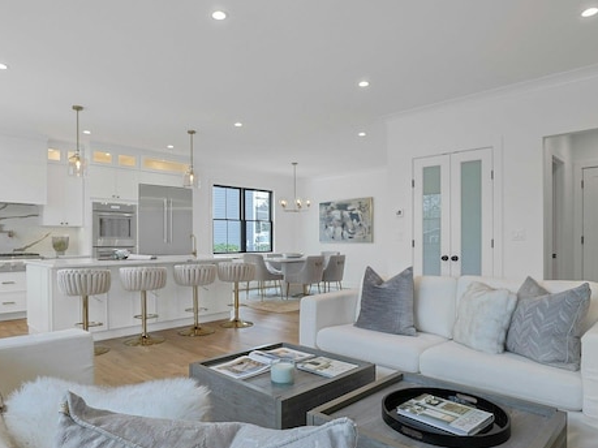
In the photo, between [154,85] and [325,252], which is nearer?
[154,85]

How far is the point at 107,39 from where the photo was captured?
3129mm

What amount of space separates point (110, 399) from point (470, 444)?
1227mm

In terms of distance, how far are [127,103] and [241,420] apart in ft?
12.7

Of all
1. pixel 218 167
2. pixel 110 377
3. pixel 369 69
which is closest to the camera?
pixel 110 377

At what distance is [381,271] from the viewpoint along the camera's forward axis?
26.8 feet

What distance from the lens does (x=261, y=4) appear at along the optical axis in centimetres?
275

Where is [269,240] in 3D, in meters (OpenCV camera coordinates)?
(-0.73, 0.40, 9.65)

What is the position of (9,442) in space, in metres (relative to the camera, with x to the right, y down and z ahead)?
(-0.57, 0.43, 0.75)

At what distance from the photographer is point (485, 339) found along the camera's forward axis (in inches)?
96.5

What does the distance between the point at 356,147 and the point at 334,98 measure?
2.46 meters

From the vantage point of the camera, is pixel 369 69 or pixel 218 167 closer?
pixel 369 69

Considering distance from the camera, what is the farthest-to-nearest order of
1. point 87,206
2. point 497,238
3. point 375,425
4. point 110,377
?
1. point 87,206
2. point 497,238
3. point 110,377
4. point 375,425

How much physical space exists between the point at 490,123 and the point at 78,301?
15.8 feet

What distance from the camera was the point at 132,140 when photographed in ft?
20.4

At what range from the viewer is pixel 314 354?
2.44 m

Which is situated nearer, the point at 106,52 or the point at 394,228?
the point at 106,52

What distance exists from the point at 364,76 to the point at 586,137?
379cm

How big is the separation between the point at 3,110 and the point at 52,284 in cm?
223

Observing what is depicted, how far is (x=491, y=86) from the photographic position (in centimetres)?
428

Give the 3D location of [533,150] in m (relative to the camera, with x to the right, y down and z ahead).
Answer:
(2.37, -0.74, 4.32)

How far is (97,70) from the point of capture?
144 inches

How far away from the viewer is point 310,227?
1023 centimetres
